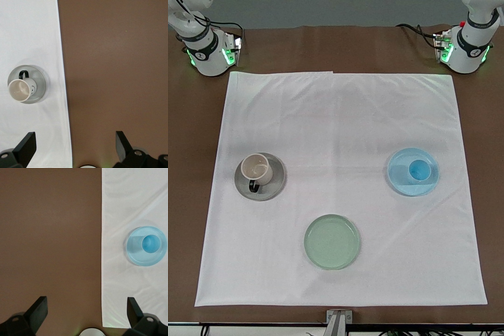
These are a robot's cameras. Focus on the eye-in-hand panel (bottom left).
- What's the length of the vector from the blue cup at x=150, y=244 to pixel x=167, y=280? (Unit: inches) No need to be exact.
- Somewhere around 8 in.
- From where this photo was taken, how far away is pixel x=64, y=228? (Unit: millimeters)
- Depth: 632 mm.
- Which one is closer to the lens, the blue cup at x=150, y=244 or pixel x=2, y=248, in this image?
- It's the blue cup at x=150, y=244.
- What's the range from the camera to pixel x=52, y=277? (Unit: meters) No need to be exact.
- Somewhere near 0.68 m.
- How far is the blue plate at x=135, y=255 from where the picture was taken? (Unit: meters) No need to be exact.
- Maybe 0.61 m.
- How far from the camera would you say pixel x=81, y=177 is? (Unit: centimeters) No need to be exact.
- Around 58 cm.
